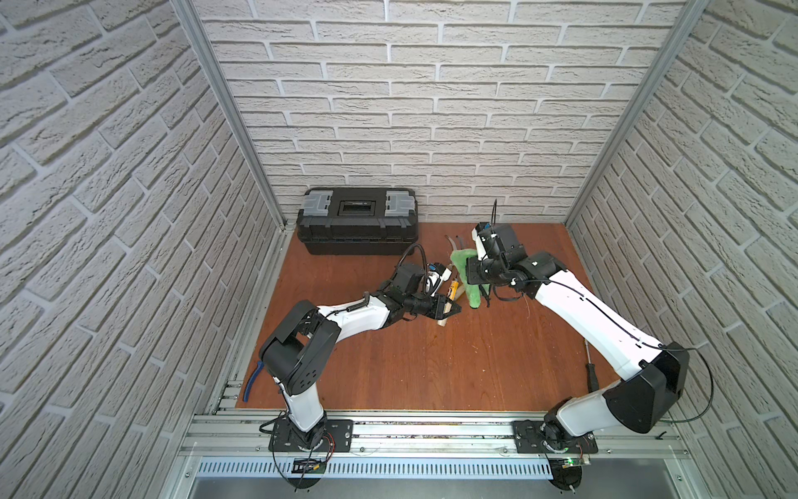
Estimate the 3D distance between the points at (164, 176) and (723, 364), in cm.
128.3
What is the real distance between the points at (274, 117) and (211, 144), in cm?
20.4
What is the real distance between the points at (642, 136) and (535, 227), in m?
0.461
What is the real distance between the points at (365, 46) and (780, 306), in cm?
103.6
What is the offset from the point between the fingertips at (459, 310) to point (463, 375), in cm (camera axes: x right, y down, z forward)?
1.5, 18.6, 1.5
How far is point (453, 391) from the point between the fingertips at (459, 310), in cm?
22.2
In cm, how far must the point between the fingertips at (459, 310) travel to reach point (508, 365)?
22.6
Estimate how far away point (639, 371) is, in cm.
42.2
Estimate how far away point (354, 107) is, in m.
0.913
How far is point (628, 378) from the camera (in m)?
0.441
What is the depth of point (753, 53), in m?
0.588
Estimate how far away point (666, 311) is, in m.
0.791
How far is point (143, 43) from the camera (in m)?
0.612
